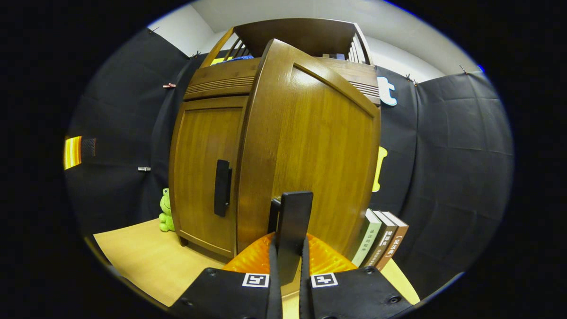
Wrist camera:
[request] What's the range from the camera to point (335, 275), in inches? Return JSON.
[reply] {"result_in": 2.2}
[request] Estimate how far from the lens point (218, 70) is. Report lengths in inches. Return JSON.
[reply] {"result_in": 14.5}
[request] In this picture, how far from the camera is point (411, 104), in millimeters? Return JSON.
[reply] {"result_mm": 750}
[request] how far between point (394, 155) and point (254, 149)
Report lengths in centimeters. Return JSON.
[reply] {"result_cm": 98.7}
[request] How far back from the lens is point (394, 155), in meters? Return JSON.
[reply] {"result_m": 0.786}
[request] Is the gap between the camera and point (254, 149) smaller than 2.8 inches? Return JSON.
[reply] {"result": false}
